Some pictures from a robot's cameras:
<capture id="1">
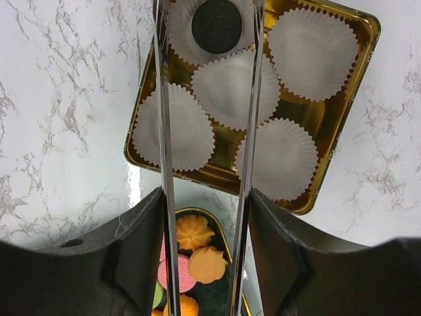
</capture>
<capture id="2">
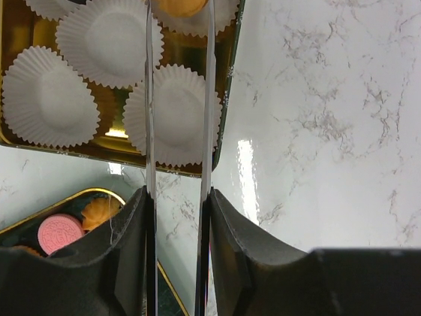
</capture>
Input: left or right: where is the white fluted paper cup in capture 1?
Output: right
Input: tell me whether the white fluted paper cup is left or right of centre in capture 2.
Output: left
